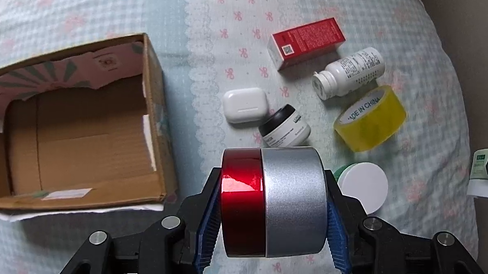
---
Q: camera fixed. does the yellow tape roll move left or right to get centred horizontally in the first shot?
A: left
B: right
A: A
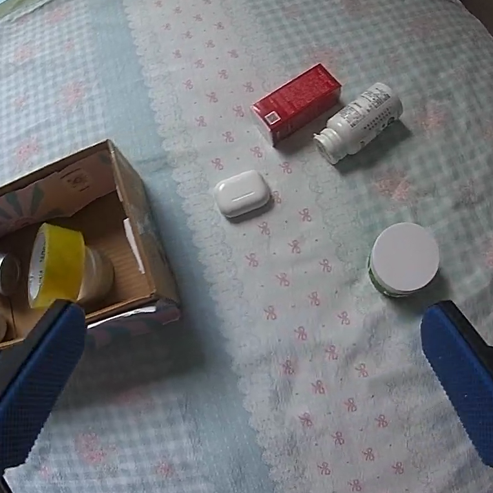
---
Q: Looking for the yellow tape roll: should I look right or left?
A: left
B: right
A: A
